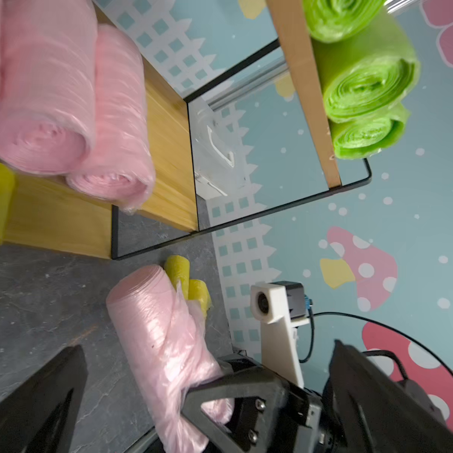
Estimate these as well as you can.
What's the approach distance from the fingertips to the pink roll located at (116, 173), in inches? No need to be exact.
4
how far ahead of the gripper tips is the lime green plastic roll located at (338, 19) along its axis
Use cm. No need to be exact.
11
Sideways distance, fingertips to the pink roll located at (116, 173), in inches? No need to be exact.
left: 2
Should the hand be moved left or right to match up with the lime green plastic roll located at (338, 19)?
right
